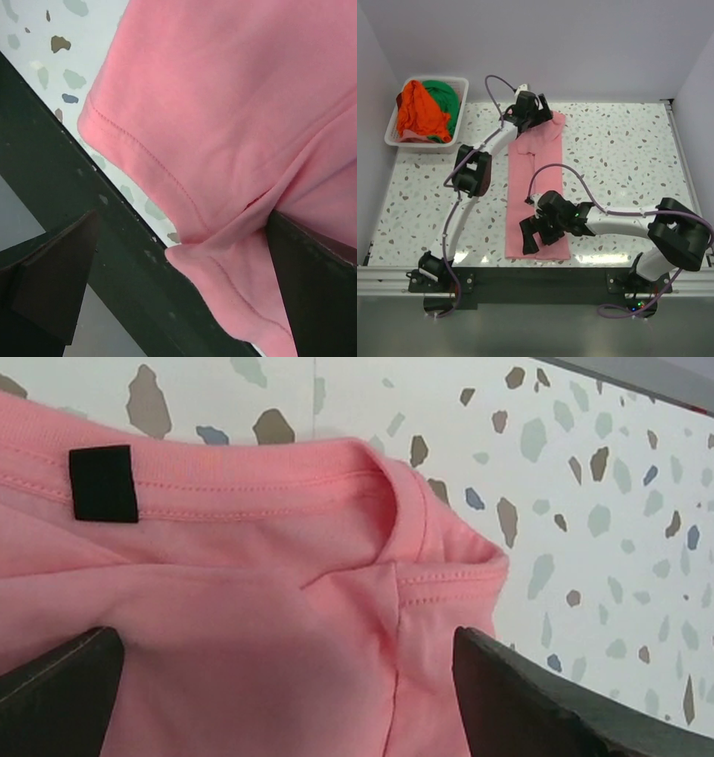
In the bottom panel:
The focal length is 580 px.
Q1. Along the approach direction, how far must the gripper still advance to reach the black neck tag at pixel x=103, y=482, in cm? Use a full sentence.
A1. Looking down the gripper's axis, the fingertips are behind the black neck tag at pixel x=103, y=482 by 2.8 cm.

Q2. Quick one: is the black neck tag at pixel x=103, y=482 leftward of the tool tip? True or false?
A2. true

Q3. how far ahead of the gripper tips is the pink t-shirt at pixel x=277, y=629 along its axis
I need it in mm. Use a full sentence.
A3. The approach depth from the fingertips to the pink t-shirt at pixel x=277, y=629 is about 12 mm.

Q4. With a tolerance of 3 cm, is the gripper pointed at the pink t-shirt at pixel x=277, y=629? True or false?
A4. true

